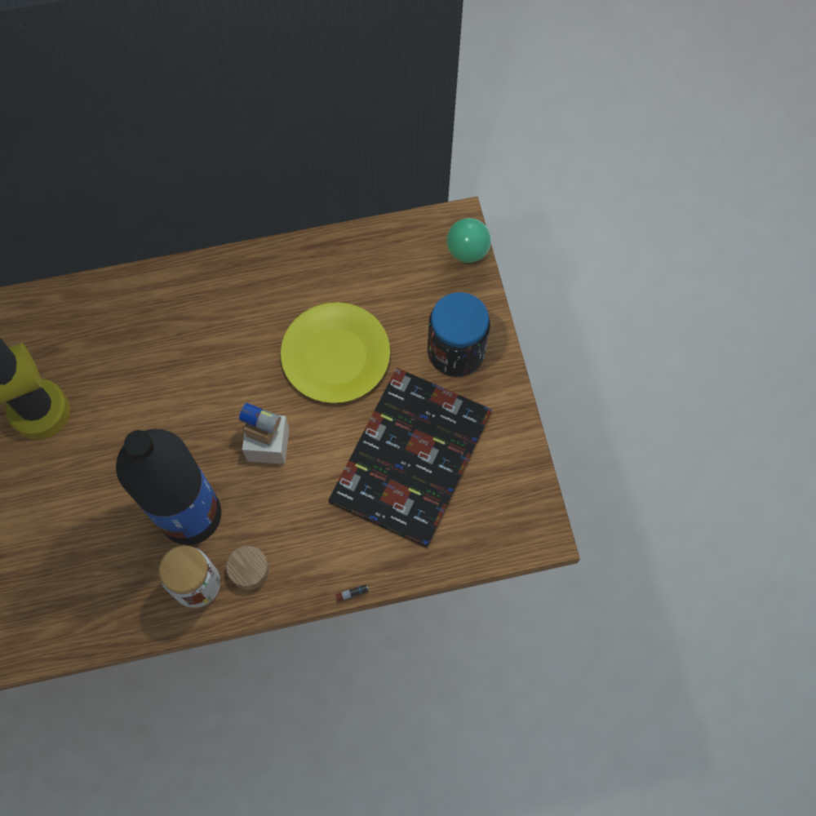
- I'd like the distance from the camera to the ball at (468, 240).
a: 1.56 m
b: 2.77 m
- a
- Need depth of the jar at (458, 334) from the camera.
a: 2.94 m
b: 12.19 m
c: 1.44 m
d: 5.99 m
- c
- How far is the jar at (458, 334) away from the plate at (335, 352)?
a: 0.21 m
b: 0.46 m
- a
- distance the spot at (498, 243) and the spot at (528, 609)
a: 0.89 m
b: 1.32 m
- a
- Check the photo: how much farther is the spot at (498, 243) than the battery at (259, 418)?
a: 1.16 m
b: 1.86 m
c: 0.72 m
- a
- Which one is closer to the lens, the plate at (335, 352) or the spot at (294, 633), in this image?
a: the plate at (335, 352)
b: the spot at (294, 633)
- a
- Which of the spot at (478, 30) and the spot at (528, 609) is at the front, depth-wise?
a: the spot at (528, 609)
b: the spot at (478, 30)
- a
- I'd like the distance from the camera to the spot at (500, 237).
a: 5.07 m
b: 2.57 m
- b
